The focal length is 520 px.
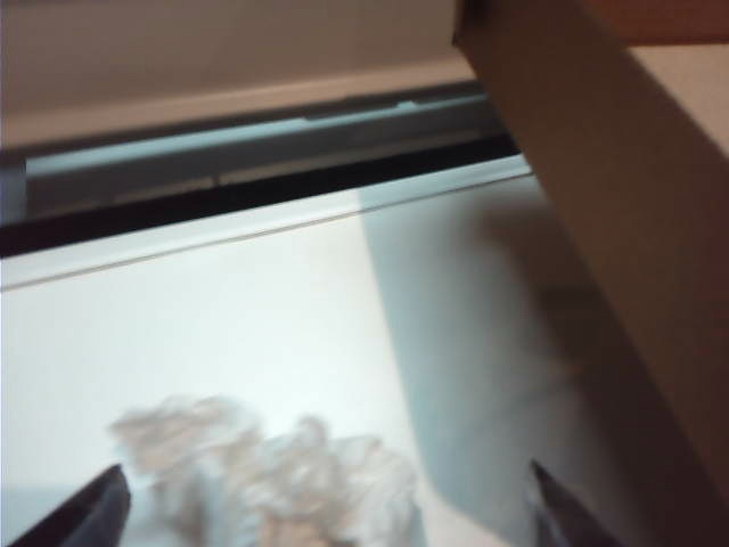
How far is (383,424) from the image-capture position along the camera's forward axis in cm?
16.2

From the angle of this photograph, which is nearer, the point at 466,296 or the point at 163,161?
the point at 466,296

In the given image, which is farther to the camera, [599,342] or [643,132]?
[599,342]

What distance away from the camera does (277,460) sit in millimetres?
151

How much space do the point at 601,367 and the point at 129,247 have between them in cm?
17.8

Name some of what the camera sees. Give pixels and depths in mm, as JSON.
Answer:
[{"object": "wad", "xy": [268, 479], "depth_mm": 146}, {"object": "box wall", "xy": [616, 217], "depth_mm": 123}]

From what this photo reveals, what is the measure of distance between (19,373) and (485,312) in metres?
0.156

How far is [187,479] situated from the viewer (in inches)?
5.71

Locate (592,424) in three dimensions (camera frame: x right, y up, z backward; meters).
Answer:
(0.071, -0.049, -0.169)

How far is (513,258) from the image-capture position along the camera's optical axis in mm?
211

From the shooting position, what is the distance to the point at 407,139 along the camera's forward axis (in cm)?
25.2

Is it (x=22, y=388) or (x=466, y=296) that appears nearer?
(x=22, y=388)

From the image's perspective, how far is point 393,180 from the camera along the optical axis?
0.233 meters

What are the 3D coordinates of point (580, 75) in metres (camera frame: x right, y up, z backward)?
(0.052, 0.050, -0.131)

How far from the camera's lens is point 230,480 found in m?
0.145

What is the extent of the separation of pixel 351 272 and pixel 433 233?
41 mm

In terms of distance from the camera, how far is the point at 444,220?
0.221m

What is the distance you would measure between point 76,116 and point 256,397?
166 mm
